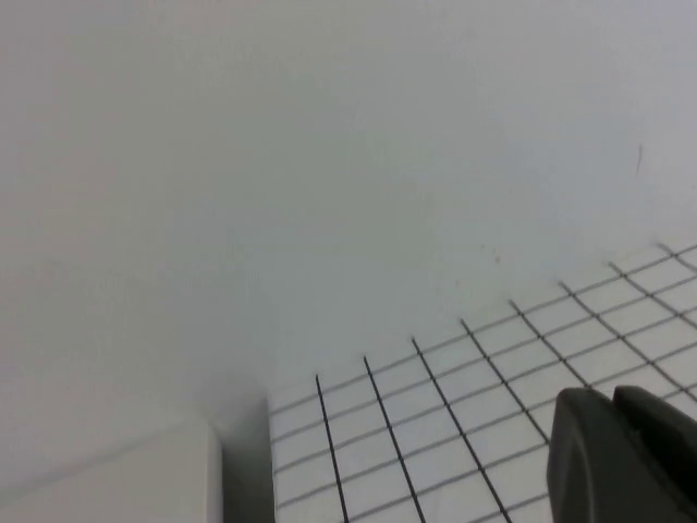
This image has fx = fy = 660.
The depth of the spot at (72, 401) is 0.594 meters.
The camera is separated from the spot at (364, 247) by 0.572 meters.
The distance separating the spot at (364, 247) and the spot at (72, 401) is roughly 0.296 meters.
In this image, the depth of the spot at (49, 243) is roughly 0.522 meters.
